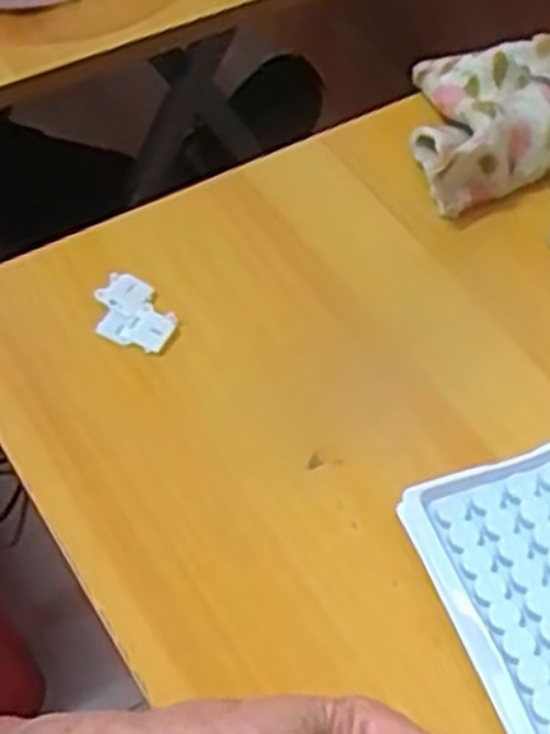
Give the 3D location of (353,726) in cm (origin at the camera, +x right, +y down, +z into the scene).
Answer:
(2.4, 10.9, 29.4)

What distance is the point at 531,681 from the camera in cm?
34.2

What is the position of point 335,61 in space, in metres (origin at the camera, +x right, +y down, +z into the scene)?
(0.060, -0.295, 0.964)

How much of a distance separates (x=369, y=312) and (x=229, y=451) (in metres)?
0.097

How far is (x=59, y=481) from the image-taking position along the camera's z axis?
38.4 cm

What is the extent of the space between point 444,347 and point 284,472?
0.327 ft

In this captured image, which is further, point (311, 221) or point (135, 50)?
point (135, 50)

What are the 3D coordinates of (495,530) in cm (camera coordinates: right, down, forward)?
(8.5, 6.3, 37.4)

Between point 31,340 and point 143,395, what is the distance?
0.053 metres

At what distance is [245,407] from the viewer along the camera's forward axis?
41.0 centimetres

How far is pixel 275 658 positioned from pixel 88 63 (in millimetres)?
334

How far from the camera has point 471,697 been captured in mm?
344

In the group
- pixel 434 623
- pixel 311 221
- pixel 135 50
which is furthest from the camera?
pixel 135 50

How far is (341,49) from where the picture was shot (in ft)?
3.118

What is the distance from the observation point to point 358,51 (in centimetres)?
97.0

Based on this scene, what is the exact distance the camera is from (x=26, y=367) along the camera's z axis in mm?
408

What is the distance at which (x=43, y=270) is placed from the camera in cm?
44.2

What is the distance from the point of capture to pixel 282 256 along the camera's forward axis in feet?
1.486

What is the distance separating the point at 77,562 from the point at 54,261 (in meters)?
0.144

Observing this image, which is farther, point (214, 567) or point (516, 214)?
point (516, 214)

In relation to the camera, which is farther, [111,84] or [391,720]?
[111,84]

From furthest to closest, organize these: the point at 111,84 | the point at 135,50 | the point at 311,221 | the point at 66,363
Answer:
the point at 111,84 > the point at 135,50 > the point at 311,221 > the point at 66,363

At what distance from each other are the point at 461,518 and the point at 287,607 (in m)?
0.075
